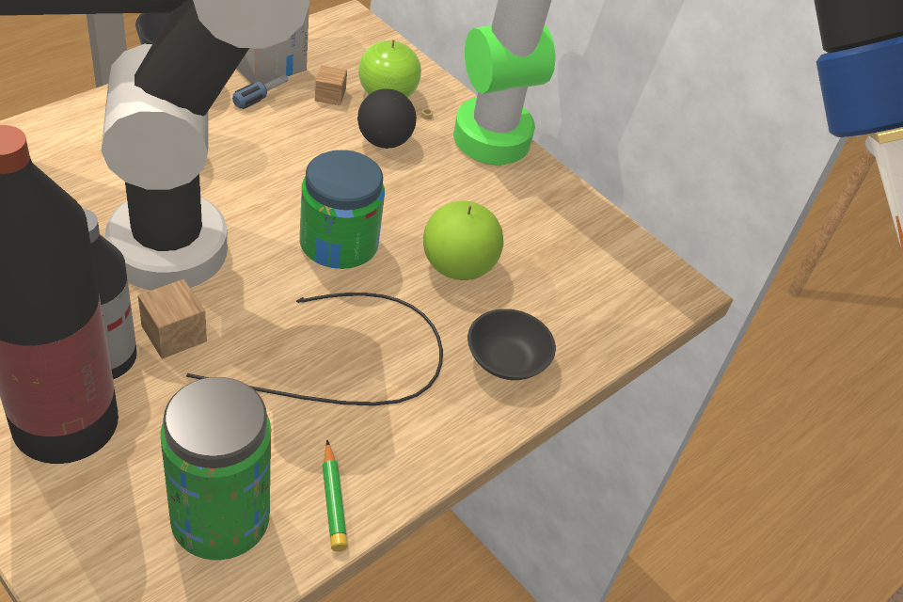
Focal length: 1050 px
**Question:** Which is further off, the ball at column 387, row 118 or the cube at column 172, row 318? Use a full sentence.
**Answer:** Of the ball at column 387, row 118 and the cube at column 172, row 318, the one sitting further away is the ball.

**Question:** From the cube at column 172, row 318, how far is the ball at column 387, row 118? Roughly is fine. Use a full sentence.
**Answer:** The direct distance between the cube at column 172, row 318 and the ball at column 387, row 118 works out to 36cm.

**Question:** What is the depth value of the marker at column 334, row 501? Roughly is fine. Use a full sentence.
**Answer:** The distance between the camera and the marker at column 334, row 501 comes out to 88cm.

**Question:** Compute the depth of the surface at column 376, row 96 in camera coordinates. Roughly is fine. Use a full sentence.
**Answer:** The surface at column 376, row 96 has a depth from the camera of 117cm.

